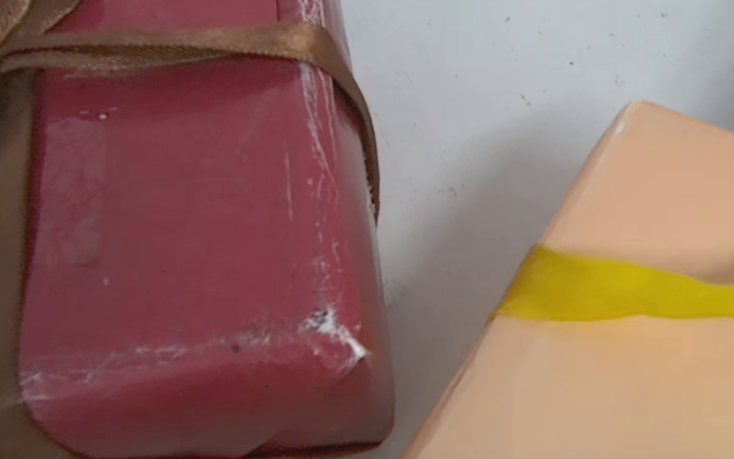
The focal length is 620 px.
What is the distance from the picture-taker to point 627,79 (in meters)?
0.227

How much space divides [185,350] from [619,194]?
0.088 meters

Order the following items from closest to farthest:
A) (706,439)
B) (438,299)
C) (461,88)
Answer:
1. (706,439)
2. (438,299)
3. (461,88)

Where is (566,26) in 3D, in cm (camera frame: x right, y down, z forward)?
(8.2, -7.7, 24.2)

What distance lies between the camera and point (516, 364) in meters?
0.108

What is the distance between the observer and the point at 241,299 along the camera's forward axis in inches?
4.46

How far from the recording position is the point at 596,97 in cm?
22.4

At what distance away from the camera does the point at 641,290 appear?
4.36 inches

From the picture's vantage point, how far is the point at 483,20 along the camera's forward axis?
0.248m

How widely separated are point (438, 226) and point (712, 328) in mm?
108

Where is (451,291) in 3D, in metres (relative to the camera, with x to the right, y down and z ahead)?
(0.028, 0.019, 0.193)

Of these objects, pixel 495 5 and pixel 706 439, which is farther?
pixel 495 5

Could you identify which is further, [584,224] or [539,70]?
[539,70]

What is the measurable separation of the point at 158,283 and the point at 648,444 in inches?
3.49

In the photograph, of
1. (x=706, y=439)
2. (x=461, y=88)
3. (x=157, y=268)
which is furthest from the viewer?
(x=461, y=88)

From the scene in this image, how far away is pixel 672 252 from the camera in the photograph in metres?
0.114

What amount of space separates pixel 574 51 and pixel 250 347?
0.183m

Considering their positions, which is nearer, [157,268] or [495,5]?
[157,268]

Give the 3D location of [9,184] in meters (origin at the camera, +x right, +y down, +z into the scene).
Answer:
(-0.065, -0.008, 0.128)

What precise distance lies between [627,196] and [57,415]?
11.1 centimetres

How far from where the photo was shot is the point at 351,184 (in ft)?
0.443

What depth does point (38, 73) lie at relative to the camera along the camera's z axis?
14.2cm

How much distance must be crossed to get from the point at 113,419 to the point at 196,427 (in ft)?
0.051
